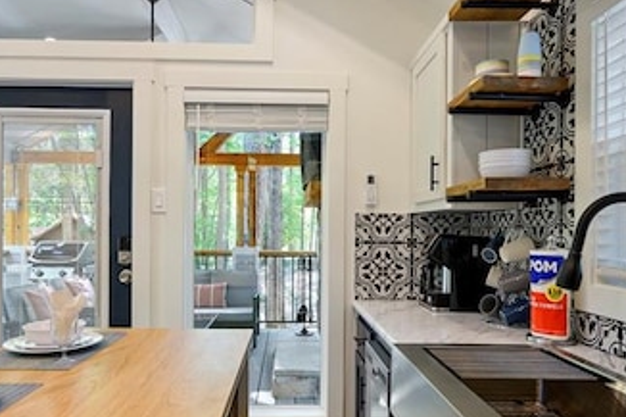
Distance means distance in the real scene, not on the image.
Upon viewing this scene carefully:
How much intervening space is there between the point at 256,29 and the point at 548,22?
4.63 ft

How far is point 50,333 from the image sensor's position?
4.77 ft

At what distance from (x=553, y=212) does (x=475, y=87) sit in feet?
1.90

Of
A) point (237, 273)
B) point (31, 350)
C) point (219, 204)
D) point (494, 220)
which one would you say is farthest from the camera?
point (237, 273)

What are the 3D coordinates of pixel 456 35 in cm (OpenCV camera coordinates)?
(57, -69, 204)

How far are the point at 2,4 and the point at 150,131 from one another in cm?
119

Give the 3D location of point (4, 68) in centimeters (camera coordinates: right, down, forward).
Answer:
(-161, -72, 255)

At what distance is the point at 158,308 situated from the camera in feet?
8.38

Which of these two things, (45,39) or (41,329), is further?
(45,39)

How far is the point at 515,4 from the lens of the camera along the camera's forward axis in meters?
1.91

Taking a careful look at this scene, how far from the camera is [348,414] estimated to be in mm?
2579

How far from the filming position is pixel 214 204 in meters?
3.05

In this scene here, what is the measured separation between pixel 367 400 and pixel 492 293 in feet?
2.38

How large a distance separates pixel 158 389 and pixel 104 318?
1770mm

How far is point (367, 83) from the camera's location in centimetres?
269

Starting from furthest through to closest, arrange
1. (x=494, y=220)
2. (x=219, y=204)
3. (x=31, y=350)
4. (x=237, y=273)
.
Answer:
1. (x=237, y=273)
2. (x=219, y=204)
3. (x=494, y=220)
4. (x=31, y=350)

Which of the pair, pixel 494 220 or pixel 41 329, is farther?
pixel 494 220

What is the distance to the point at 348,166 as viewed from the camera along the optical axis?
2.67m

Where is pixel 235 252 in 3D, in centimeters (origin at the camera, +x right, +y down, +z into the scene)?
(-60, 34, 371)

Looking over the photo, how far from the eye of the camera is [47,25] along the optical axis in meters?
2.79

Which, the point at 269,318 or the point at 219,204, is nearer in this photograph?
the point at 219,204

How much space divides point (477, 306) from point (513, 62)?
3.47 feet

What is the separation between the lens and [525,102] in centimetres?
194
